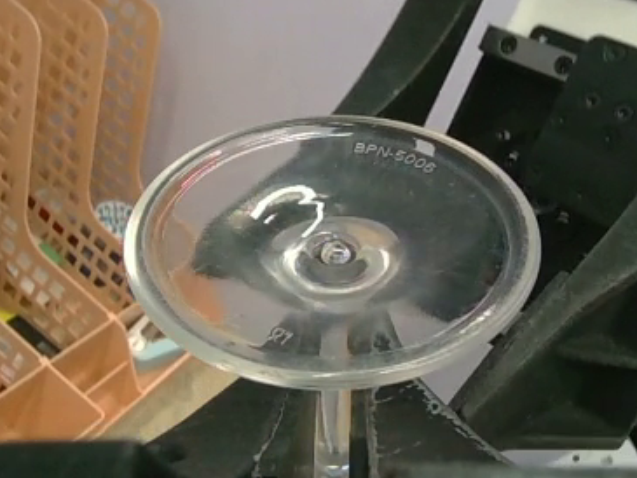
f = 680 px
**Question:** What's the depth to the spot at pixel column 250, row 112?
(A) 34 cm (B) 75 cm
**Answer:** B

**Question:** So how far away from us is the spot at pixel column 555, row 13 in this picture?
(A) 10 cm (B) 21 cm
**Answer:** B

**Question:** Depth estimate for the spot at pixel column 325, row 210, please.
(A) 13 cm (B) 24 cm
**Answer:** A

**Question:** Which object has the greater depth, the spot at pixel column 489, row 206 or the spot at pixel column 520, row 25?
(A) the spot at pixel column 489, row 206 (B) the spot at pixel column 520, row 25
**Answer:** B

